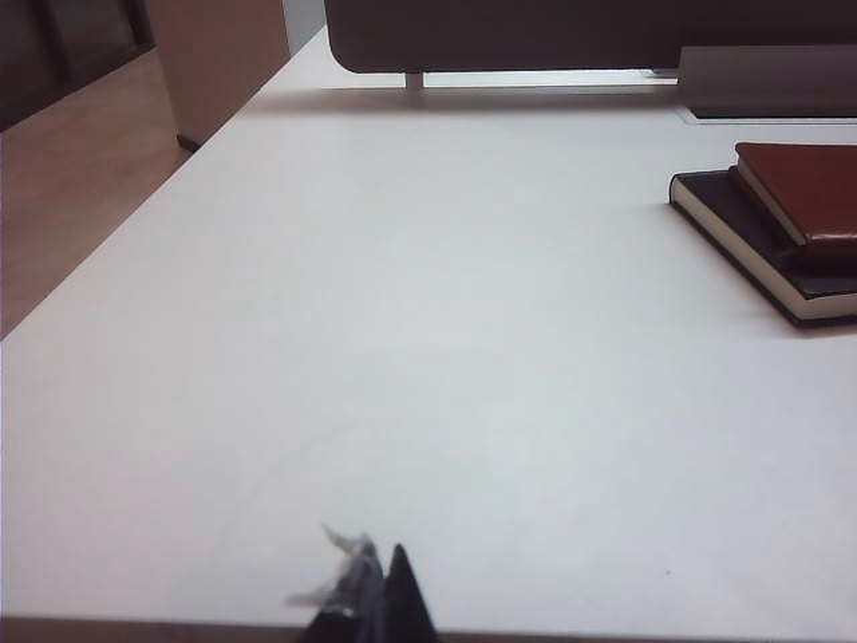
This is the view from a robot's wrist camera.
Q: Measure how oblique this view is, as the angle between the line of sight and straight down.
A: Roughly 55 deg.
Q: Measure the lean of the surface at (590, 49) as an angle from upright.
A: Roughly 1 deg.
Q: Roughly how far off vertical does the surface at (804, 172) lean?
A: Roughly 89 deg.
